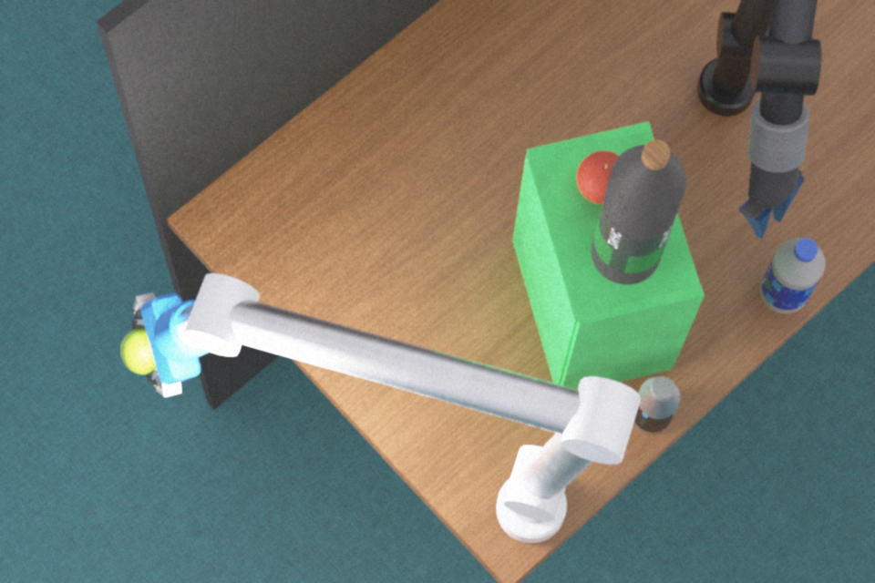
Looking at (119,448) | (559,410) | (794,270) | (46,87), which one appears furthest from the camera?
(46,87)

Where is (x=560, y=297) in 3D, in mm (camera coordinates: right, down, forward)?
(157, 8, 2587)

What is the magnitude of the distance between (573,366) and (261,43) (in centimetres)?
59.2

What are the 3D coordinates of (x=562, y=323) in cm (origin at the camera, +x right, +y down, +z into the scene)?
(16.2, 4.2, 261.3)

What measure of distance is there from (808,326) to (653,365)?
1130 mm

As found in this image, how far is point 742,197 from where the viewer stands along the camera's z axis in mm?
2906

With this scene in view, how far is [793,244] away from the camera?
2.737 m

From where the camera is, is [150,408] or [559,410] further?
[150,408]

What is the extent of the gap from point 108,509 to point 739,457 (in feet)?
3.802

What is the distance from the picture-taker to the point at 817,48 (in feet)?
7.469

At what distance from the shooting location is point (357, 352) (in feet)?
7.707

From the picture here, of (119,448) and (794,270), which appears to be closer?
(794,270)

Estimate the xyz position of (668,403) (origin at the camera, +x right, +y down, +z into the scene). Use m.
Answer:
(0.306, 0.148, 2.682)

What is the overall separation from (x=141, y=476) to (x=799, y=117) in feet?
5.724

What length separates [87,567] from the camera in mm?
3638

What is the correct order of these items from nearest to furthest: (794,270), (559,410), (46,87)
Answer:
(559,410), (794,270), (46,87)

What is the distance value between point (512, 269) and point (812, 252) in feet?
1.394

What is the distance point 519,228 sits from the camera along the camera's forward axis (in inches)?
109.84

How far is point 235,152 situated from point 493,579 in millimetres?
1125

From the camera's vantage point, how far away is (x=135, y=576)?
3.635m

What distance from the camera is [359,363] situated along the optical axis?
92.47 inches

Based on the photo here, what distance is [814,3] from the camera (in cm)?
229.7

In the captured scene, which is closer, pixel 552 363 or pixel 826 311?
pixel 552 363
